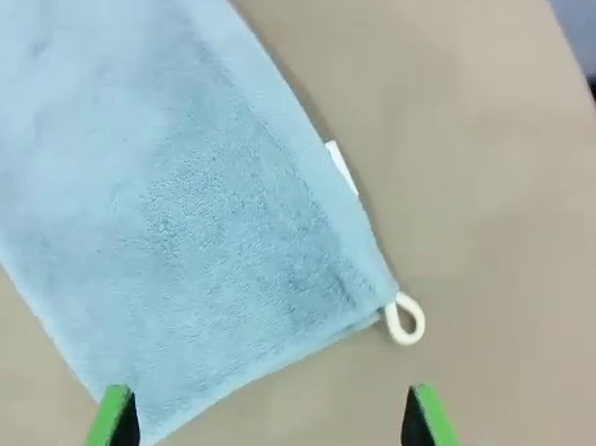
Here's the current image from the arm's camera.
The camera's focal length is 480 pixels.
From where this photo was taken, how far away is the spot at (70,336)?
Looks like 9.7 in.
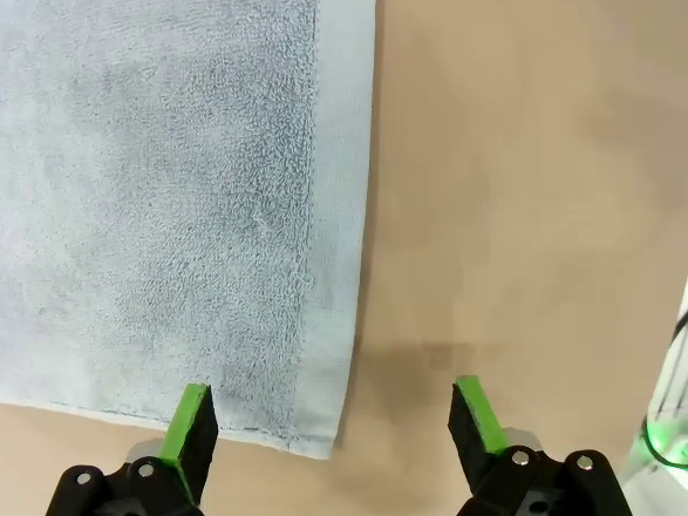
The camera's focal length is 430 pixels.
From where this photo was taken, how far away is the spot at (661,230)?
Looks like 5.6 in.
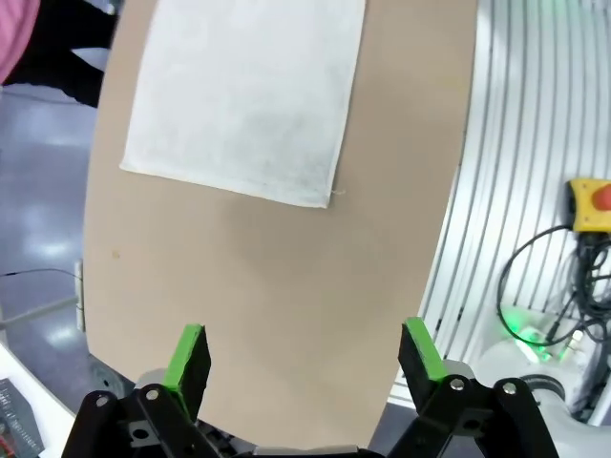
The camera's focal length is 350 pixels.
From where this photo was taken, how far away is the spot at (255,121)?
Looks like 17.4 in.
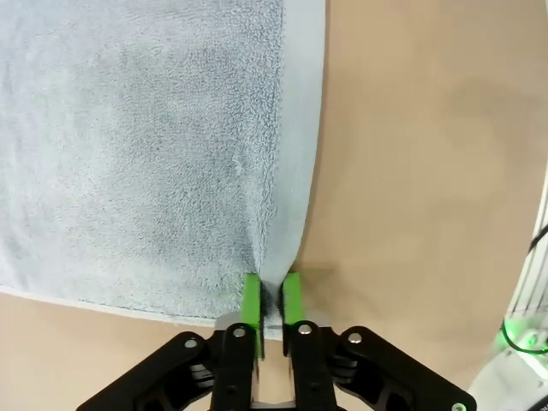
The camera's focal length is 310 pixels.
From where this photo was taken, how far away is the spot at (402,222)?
Looks like 5.8 in.
